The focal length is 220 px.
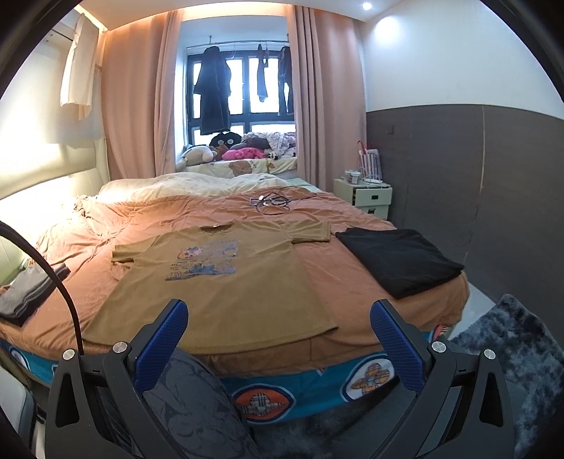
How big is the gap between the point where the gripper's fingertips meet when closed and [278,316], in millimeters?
261

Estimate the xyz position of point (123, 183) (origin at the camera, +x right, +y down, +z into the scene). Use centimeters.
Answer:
(-114.0, -38.4, 134.7)

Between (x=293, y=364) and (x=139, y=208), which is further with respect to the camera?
(x=139, y=208)

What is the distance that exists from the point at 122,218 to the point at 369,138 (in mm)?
2220

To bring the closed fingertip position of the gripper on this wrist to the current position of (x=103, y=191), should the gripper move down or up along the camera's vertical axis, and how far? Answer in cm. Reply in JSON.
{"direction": "up", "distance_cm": 35.3}

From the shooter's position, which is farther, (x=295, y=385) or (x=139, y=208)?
(x=139, y=208)

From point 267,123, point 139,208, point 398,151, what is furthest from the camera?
point 267,123

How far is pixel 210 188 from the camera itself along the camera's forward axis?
1354 mm

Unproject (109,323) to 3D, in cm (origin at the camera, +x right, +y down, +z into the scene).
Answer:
(-32.5, 17.3, 31.7)

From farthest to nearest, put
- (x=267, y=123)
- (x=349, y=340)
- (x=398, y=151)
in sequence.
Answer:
(x=267, y=123) → (x=398, y=151) → (x=349, y=340)

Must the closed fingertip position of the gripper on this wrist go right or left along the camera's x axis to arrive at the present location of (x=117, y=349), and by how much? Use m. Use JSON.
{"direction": "left", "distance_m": 0.064}

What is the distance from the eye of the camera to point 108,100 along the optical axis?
130.0cm

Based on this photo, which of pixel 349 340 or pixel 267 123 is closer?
pixel 349 340

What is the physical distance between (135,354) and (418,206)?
1.912 m

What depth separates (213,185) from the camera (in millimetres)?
1418

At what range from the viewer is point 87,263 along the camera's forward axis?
2.005 feet

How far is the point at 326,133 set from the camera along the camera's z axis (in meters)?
1.830

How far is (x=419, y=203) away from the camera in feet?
4.933

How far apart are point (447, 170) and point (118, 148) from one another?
105.22 inches

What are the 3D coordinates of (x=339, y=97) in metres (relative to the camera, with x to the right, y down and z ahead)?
(0.592, -1.268, 1.713)

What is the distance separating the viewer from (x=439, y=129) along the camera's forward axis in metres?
1.134

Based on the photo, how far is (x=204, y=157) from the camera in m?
1.811

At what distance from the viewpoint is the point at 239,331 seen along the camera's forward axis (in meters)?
0.342

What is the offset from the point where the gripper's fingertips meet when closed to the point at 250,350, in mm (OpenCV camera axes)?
(-41, 143, 182)

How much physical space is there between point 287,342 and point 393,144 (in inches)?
76.48

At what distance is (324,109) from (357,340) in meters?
1.921

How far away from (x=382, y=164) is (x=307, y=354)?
2.005 meters
